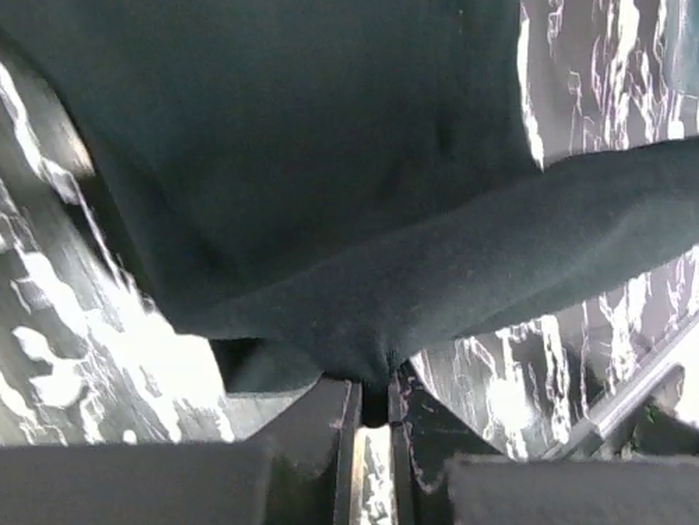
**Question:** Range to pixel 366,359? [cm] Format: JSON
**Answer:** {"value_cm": 13.0}

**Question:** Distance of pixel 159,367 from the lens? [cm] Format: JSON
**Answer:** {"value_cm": 26.2}

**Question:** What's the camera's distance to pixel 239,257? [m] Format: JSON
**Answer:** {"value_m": 0.267}

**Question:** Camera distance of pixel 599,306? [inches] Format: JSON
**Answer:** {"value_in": 19.3}

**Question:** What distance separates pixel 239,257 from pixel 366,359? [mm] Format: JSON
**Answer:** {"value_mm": 151}

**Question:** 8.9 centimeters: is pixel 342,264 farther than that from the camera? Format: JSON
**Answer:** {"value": true}

